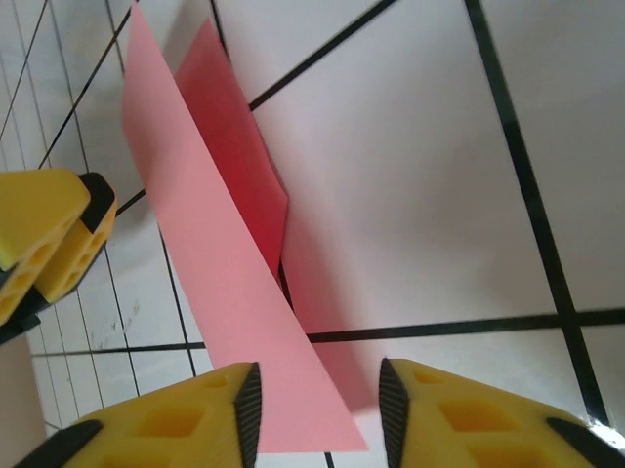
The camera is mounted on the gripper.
how far forward along the tool axis is the pink paper near (255, 314) relative to the finger tips
(Unit: inches) Tell me briefly.
Answer: The pink paper near (255, 314): 2.6 inches.
Check whether the pink paper near (255, 314) lies right of the TCP. Reply YES or NO.
Answer: NO
